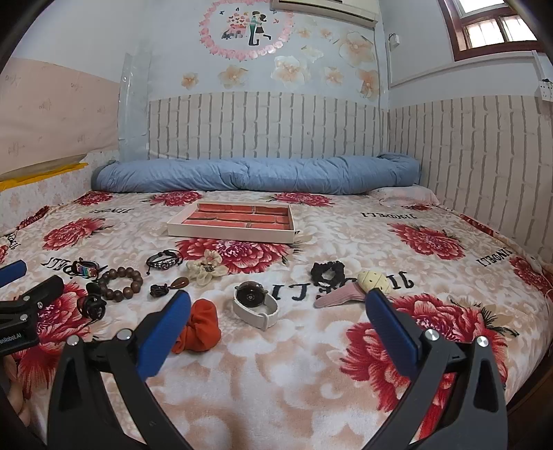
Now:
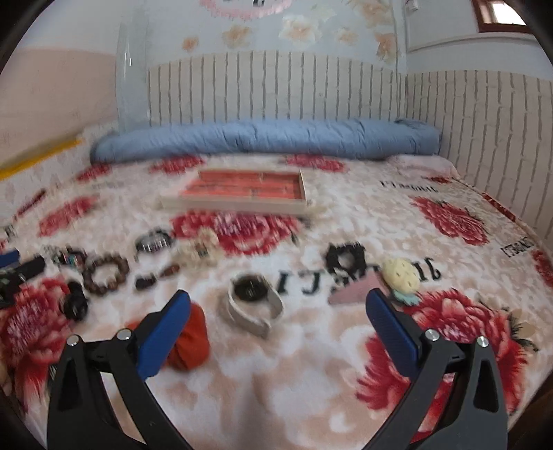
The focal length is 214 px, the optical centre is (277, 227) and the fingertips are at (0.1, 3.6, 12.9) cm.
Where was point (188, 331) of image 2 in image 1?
[203, 318]
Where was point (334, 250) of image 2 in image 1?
[318, 267]
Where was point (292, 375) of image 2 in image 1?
[287, 355]
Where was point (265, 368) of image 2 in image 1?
[265, 350]
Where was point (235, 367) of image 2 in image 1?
[241, 349]
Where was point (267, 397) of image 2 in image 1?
[268, 371]
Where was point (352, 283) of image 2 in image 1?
[333, 291]
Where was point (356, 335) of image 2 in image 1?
[338, 327]
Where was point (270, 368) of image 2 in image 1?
[269, 350]
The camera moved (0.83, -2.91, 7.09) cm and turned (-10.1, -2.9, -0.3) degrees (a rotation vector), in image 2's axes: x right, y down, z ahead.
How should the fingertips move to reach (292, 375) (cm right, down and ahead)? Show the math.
Same point in image 1: (287, 355)
Lens distortion: too large to triangulate
Depth by eye ≈ 16.0 cm
Right of the camera ≈ 1.4 cm
Down from the camera ≈ 13.5 cm
From the fingertips = (right, down, depth) - fingertips = (1.4, 13.5, 16.0) - (0.1, 3.6, 12.9) = (1.3, 9.9, 3.1) cm
Between the fingers? no
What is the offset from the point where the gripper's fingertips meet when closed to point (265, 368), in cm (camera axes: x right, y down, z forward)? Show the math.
Same point in image 1: (265, 350)
Lens distortion: too large to triangulate
Depth by eye ≈ 16.4 cm
Right of the camera ≈ -1.1 cm
Down from the camera ≈ 13.0 cm
From the fingertips = (right, down, depth) - fingertips = (-1.1, 13.0, 16.4) - (0.1, 3.6, 12.9) = (-1.2, 9.4, 3.5) cm
Between the fingers? no
